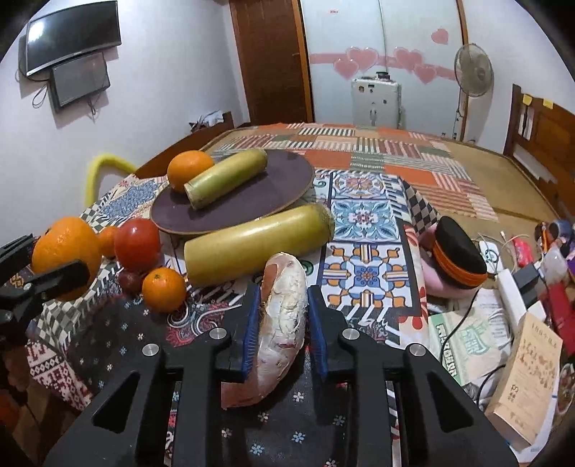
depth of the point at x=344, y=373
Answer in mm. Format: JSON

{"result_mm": 64}

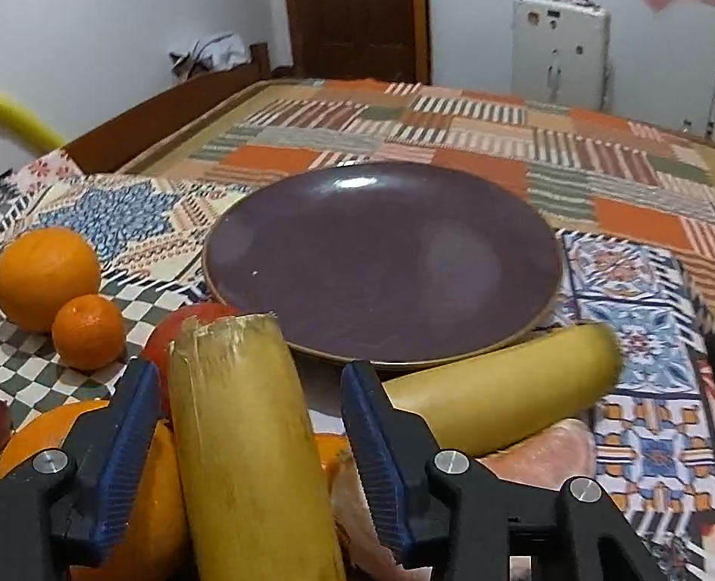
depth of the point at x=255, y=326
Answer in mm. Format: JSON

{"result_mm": 127}

